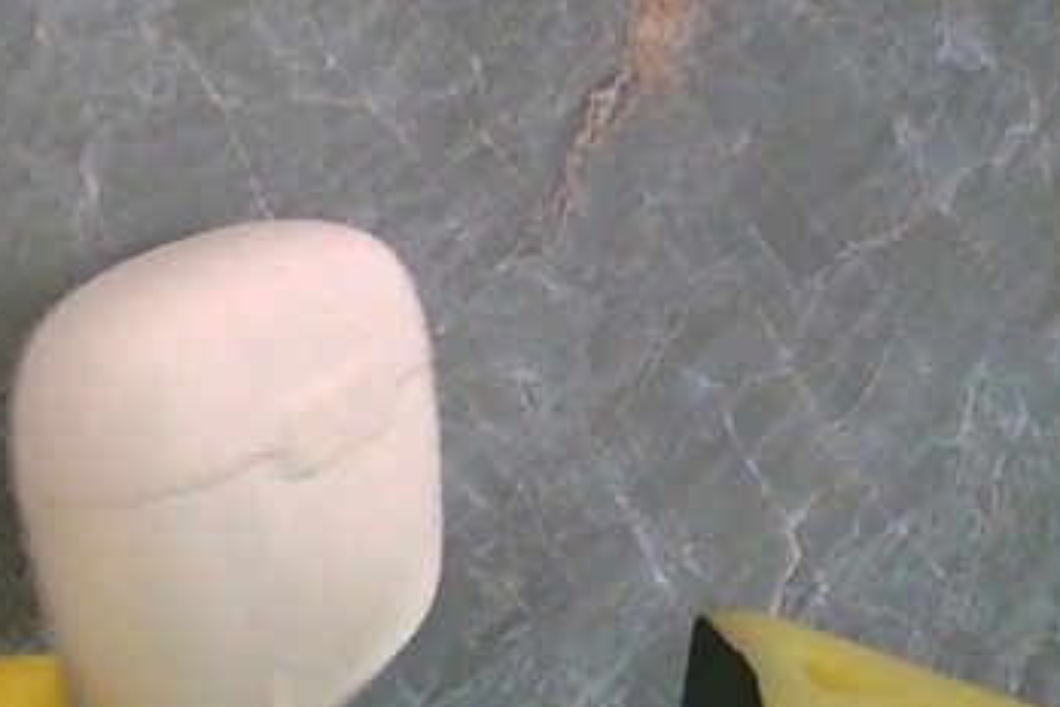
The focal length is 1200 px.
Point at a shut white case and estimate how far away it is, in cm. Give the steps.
Position in the image: (229, 492)
Edges: (29, 546), (439, 452)
Apparent size = √((439 − 29)² + (546 − 452)²) = 421 px
True size ≈ 3.5 cm
Distance from the camera = focal length × true size ÷ apparent size = 1200 × 3.5 ÷ 421 = 10.0 cm
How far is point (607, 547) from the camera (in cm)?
15.1
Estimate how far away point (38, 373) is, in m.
0.10
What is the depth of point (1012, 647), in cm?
19.2
